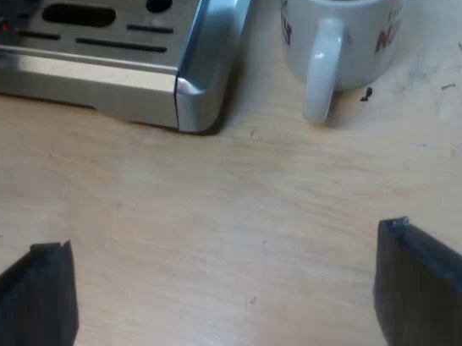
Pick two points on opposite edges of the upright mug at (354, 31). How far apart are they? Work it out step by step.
Actual size ≈ 7.6 cm
Opposite edges: (282, 31), (398, 31)
Size in the image = 398 - 282 = 116 px
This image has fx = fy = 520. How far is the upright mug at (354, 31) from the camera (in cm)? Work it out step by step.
Depth = focal length × actual size / size in the image = 520 × 7.6 / 116 = 34.1 cm
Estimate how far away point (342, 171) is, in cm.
35.6
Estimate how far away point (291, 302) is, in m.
0.322
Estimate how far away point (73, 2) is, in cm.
38.1
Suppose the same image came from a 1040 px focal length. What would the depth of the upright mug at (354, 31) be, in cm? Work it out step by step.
Depth = focal length × actual size / size in the image = 1040 × 7.6 / 116 = 68.1 cm
